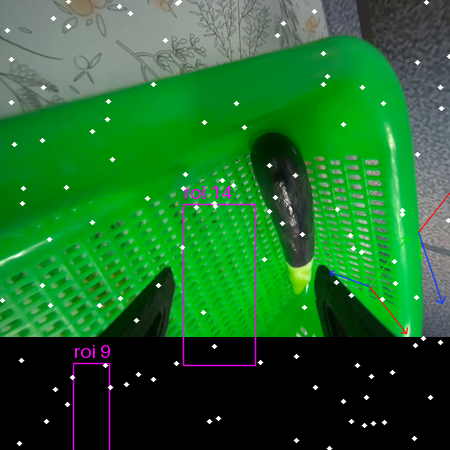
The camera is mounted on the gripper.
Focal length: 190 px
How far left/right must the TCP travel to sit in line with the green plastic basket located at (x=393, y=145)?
8.6 centimeters to the right
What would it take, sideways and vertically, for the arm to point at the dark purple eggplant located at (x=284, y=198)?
3.1 centimeters to the right, 0.6 centimeters up
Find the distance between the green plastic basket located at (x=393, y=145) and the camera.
Around 10.8 centimeters
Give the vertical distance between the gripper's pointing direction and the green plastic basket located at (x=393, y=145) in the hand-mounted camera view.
5.0 centimeters up
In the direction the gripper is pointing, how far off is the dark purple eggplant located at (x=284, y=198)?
Around 5.2 centimeters
